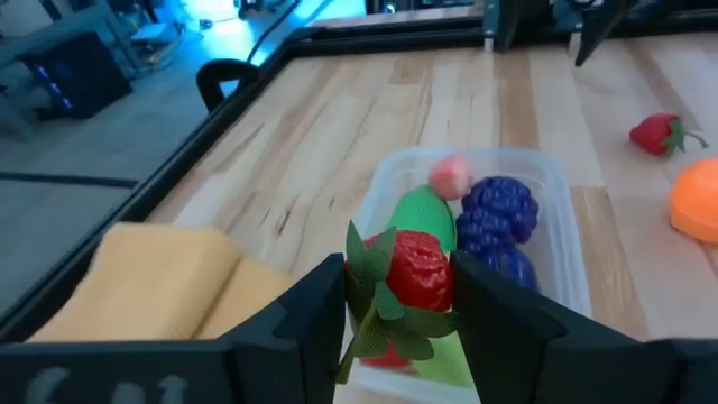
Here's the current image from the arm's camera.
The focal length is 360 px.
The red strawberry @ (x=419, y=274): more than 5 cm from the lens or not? Yes.
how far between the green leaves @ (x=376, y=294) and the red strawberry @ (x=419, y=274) 1.2 cm.
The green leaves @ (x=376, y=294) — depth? 9.3 cm.
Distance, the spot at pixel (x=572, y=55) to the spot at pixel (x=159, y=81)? 342.7 cm.
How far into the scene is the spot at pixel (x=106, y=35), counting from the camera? 313.1 cm.
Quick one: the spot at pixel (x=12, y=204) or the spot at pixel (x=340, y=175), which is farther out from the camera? The spot at pixel (x=12, y=204).
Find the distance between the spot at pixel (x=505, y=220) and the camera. 22.3 cm.
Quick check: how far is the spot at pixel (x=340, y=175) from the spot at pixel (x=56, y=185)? 246.3 cm.
